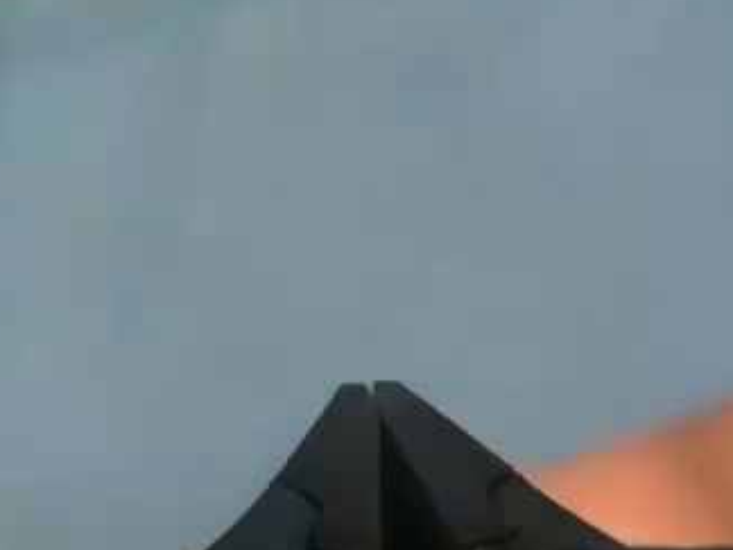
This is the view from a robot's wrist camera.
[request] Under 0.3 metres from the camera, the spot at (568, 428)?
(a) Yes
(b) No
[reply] (a)
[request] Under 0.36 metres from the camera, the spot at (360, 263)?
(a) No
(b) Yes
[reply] (b)
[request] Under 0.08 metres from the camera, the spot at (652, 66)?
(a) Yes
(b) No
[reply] (b)
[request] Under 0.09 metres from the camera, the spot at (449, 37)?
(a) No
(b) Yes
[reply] (a)
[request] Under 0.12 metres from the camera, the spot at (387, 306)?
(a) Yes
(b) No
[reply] (b)
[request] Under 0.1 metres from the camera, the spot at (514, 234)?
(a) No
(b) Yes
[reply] (a)
